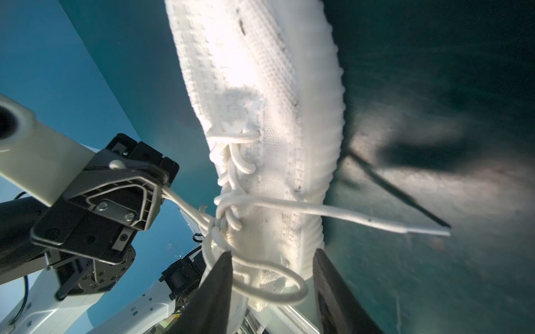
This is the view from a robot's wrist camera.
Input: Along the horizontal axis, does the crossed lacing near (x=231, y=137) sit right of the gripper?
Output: no
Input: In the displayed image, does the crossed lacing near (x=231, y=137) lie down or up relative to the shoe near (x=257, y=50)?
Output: down
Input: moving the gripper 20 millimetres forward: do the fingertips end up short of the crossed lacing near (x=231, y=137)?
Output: yes
